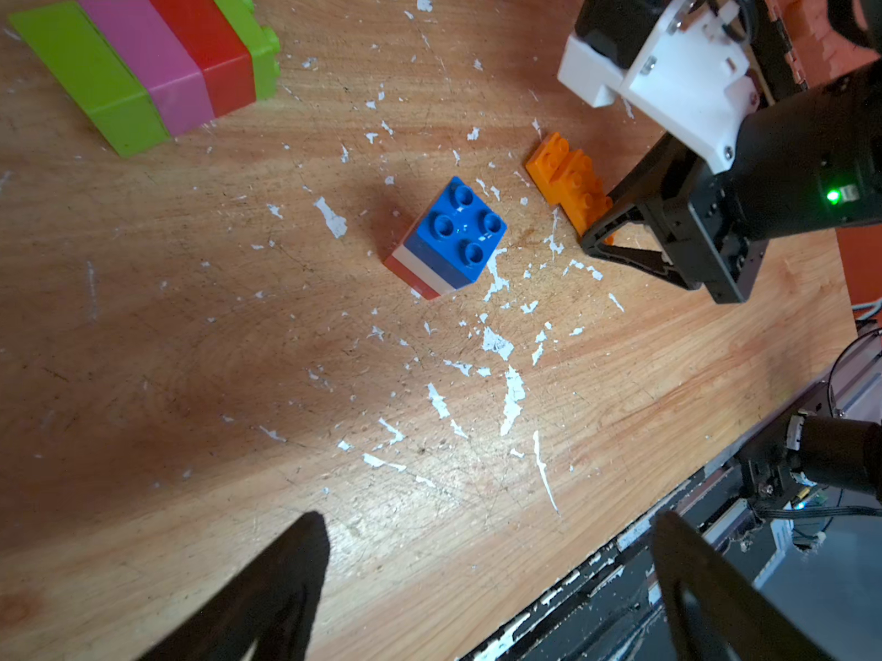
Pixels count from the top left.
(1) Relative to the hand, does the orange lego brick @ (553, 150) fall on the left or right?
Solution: right
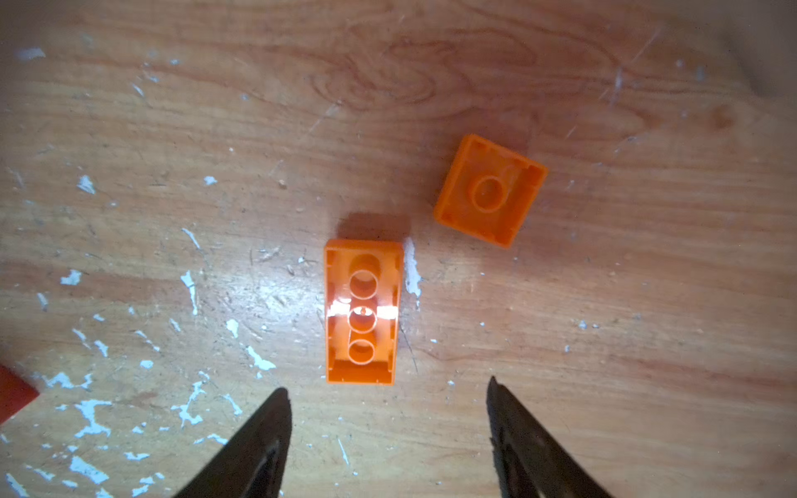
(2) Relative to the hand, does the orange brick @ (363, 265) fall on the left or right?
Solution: left
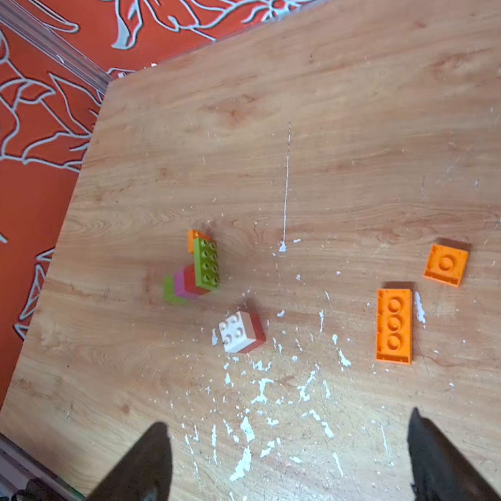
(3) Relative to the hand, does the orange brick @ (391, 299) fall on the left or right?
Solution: right
